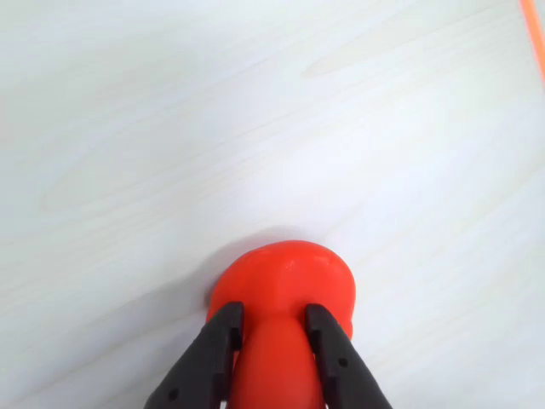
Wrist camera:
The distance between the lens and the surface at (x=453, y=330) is 17 cm.
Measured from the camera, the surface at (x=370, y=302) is 16 cm away.
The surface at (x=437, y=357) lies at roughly 16 cm from the camera.
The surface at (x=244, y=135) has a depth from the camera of 15 cm.
